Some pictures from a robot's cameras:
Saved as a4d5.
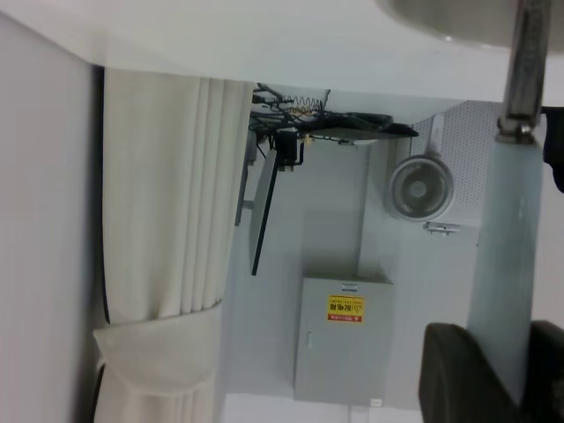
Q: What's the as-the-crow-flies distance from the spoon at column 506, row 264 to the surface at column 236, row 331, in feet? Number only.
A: 11.7
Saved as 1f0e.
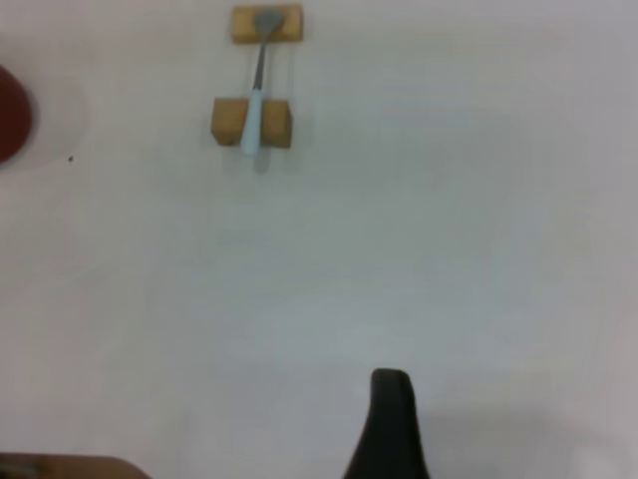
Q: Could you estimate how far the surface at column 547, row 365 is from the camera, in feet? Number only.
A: 1.5
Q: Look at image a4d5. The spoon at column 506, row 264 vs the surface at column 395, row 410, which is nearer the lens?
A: spoon at column 506, row 264
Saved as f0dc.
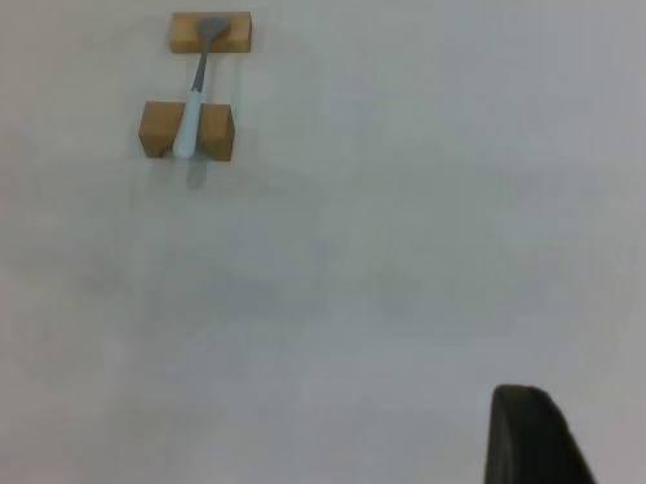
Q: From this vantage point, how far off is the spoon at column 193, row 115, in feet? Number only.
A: 1.8
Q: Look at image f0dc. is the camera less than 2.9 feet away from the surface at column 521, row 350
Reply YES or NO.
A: YES
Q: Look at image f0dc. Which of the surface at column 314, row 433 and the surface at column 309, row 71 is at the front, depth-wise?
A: surface at column 314, row 433
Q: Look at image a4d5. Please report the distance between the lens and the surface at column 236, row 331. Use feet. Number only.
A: 11.7
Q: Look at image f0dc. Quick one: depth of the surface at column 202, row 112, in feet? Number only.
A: 1.8
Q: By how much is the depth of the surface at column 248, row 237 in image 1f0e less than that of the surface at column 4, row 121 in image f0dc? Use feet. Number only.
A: 0.3
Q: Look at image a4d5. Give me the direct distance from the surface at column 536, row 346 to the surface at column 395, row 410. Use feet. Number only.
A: 12.2
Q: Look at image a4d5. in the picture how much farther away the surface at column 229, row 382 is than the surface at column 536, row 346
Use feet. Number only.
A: 11.5
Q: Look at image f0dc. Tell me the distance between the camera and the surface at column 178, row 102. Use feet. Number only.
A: 1.9
